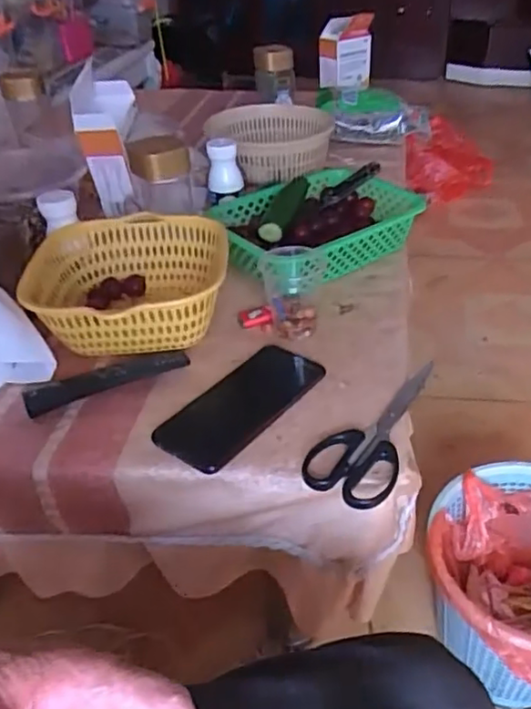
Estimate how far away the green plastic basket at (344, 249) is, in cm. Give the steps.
Edge pixels: (229, 256), (421, 195)
Physical size across the line of sight ≈ 26.1 cm
Size in the image = √((421 - 229)² + (256 - 195)²) = 201 px
Focal length ≈ 610 px
Distance from the camera = focal length × physical size / size in the image = 610 × 26.1 / 201 = 79.2 cm
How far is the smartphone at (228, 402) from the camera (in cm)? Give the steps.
Edge pixels: (177, 458), (301, 355)
Physical size across the line of sight ≈ 14.9 cm
Size in the image = √((301 - 177)² + (458 - 355)²) = 161 px
Distance from the camera = focal length × physical size / size in the image = 610 × 14.9 / 161 = 56.5 cm
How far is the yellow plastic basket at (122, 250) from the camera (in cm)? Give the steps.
Edge pixels: (16, 293), (226, 275)
Physical size across the line of sight ≈ 22.5 cm
Size in the image = √((226 - 16)² + (293 - 275)²) = 211 px
Distance from the camera = focal length × physical size / size in the image = 610 × 22.5 / 211 = 65.0 cm
